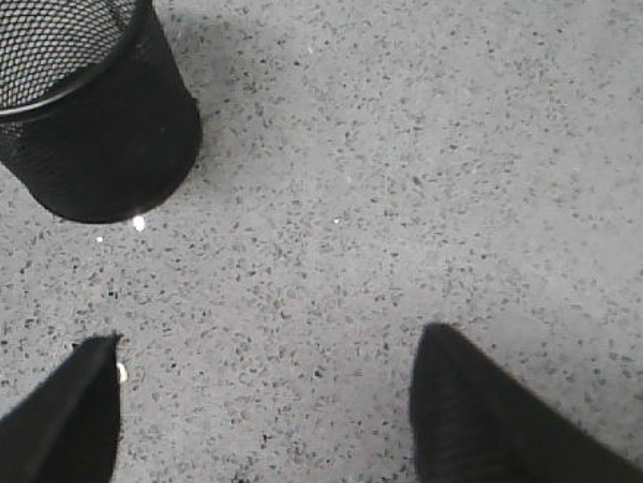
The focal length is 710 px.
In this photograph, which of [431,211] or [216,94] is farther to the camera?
[216,94]

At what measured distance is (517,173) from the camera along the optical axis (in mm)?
299

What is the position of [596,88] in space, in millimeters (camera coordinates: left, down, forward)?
(-116, -65, 310)

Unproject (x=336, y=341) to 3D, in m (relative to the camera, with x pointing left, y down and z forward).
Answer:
(-0.005, 0.038, 0.279)

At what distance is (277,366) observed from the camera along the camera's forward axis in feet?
0.907

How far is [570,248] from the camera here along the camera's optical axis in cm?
28.7

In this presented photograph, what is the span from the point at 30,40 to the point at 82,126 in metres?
0.089

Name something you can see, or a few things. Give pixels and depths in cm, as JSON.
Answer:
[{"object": "bucket", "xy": [44, 72], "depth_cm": 30.9}]

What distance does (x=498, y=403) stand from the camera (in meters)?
0.090

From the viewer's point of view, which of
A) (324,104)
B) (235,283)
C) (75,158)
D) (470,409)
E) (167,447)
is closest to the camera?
(470,409)

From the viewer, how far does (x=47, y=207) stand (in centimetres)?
29.8

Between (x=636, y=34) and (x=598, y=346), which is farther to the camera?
(x=636, y=34)

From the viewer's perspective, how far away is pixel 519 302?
0.280 m

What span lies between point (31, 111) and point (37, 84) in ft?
0.377

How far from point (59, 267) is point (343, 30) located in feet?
0.542

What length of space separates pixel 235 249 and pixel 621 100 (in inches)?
6.80

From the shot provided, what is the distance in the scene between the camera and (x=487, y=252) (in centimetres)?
28.8

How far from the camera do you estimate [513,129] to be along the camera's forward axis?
1.002 feet
